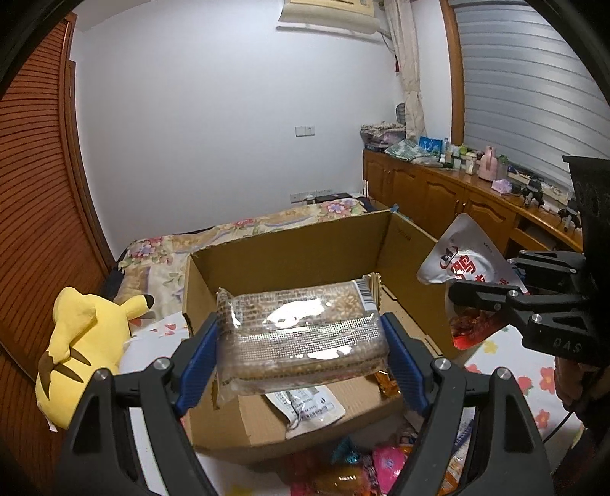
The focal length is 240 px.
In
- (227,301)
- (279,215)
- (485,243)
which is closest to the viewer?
(227,301)

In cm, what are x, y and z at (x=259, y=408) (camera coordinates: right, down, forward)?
(-4.9, 17.8, 22.2)

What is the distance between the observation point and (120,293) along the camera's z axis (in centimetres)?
73.1

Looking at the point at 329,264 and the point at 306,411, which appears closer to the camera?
the point at 306,411

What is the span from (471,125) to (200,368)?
6.891ft

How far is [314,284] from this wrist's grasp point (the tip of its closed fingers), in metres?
0.24

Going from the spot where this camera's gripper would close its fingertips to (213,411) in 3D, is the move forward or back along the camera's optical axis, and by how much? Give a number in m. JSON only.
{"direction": "forward", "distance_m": 0.022}

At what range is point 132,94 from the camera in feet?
3.66

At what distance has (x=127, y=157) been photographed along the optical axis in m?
1.37

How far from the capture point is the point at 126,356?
26.6cm

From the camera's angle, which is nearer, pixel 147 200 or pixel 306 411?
pixel 306 411

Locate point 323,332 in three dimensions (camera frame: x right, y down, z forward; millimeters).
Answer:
(9, 34, 98)

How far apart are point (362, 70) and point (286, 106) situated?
833mm

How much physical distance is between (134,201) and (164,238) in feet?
2.93

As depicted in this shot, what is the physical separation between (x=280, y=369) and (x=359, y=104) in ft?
7.53

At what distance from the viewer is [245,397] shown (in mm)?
234

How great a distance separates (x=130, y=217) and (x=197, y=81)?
1255mm

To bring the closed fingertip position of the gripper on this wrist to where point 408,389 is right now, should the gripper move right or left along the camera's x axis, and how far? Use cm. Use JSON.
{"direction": "right", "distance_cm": 4.1}

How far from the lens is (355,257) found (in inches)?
14.55

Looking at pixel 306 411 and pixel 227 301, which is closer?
pixel 227 301

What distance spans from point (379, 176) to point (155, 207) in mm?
1983

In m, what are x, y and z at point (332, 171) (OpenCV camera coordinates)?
(0.280, -0.767, 2.093)

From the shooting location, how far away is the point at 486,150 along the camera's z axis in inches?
42.26

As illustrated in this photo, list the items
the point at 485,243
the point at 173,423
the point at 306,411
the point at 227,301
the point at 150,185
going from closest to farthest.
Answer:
the point at 173,423, the point at 227,301, the point at 485,243, the point at 306,411, the point at 150,185

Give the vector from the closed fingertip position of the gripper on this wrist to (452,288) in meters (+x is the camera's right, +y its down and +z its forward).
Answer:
(0.102, -0.011, 0.004)

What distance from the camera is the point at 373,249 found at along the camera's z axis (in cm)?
37.4

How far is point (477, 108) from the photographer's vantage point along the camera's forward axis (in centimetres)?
114.4
